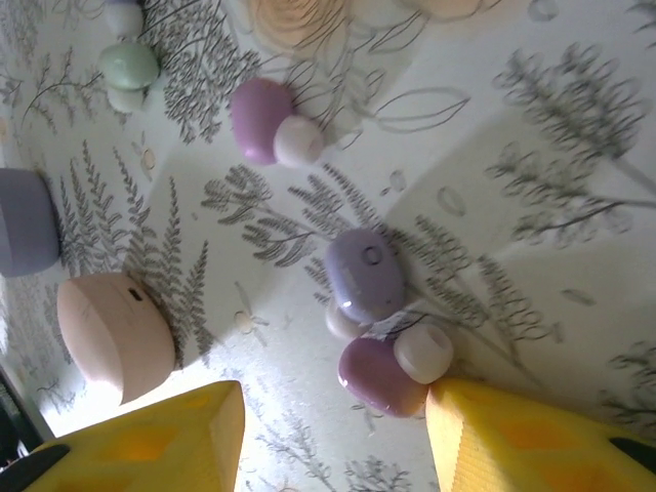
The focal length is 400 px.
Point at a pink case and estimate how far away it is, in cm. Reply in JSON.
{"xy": [115, 332], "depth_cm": 14.5}
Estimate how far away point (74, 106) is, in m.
0.184
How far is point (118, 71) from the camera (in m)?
0.132
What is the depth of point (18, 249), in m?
0.205
